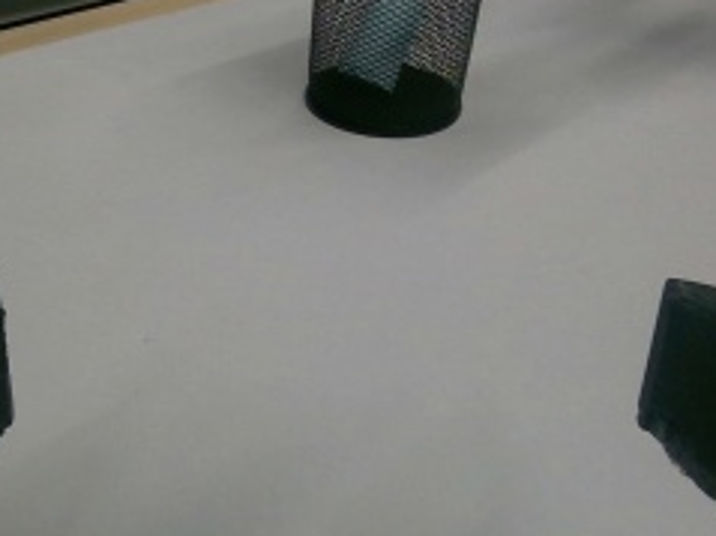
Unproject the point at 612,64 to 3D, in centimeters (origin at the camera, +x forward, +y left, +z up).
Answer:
(43.3, -15.9, 12.9)

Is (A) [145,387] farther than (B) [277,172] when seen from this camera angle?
No

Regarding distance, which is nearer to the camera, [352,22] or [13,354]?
[13,354]

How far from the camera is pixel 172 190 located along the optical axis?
0.271m

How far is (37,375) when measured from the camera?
186 millimetres

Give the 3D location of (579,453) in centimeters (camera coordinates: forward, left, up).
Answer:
(19.4, -6.1, -5.2)

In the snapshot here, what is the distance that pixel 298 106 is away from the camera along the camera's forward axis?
345 millimetres

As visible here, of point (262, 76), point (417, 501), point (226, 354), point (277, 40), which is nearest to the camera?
point (417, 501)

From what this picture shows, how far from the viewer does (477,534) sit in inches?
6.66

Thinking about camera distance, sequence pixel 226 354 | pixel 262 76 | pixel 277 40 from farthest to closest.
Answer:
pixel 277 40 > pixel 262 76 > pixel 226 354

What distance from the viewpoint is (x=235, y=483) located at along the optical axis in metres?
0.169

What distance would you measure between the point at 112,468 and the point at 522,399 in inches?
4.80

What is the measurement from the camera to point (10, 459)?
0.163m

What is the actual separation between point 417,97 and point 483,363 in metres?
0.152

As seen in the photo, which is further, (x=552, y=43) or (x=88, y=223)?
(x=552, y=43)

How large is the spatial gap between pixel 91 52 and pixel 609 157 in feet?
0.980

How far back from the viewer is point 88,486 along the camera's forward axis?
16.1cm

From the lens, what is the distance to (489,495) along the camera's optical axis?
7.02 inches

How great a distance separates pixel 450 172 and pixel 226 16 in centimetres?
23.5

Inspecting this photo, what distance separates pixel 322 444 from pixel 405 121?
7.39 inches

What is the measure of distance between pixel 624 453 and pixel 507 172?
0.497 ft

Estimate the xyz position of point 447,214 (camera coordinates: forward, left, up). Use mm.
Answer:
(280, -37, 23)

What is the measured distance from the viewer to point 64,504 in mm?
156
